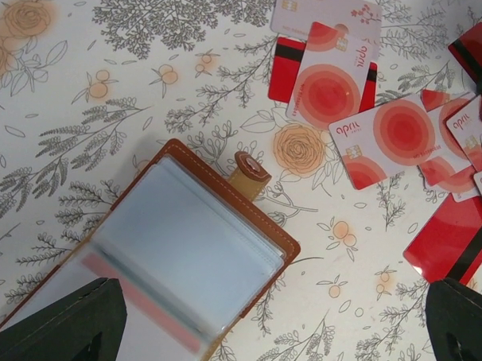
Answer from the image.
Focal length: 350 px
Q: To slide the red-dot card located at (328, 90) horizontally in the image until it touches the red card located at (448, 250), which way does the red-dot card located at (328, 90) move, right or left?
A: Right
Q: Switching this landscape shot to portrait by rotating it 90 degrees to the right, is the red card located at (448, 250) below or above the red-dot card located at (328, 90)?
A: Below
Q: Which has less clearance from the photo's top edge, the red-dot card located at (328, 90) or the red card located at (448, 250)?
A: The red-dot card
